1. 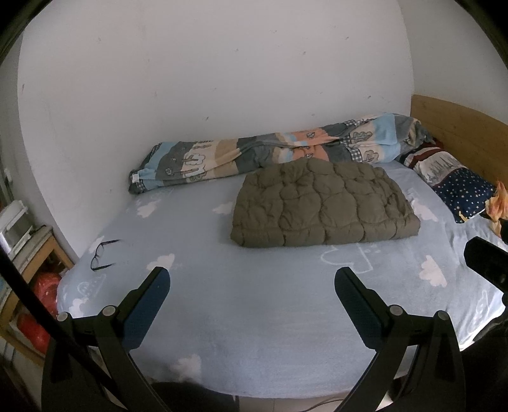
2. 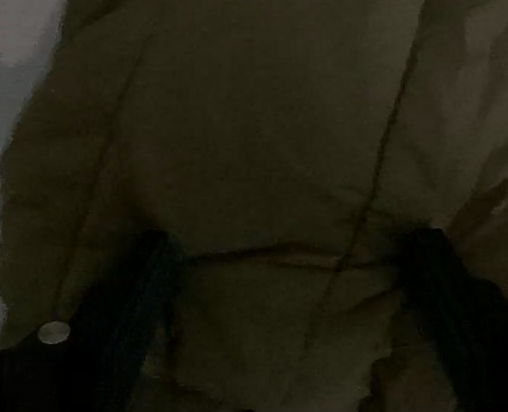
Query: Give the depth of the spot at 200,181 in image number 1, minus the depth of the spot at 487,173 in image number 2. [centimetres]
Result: 84
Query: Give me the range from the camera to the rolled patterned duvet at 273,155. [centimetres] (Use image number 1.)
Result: 89
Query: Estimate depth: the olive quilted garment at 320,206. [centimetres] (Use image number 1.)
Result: 47
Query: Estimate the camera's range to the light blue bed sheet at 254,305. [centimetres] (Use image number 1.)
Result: 38
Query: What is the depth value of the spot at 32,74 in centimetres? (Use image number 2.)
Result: 22
